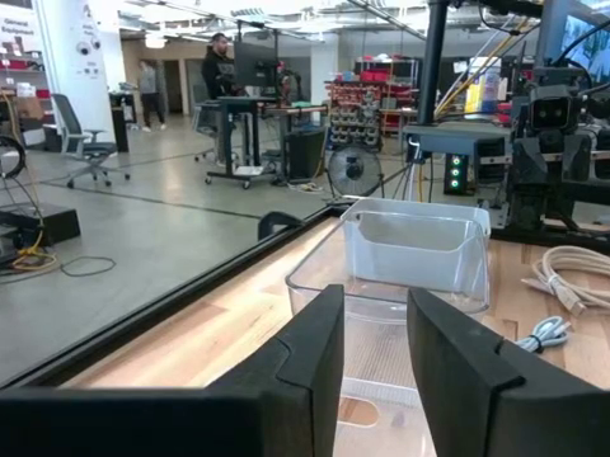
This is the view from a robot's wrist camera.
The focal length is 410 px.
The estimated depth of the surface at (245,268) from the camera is 0.52 m.
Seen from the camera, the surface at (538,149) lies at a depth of 0.49 m.
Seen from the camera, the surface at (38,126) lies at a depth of 3.91 m.
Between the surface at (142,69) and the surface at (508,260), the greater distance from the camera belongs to the surface at (142,69).
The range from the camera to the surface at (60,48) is 3.60 m.
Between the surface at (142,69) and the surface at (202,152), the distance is 1.20 m.
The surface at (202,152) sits 4.29 m from the camera.
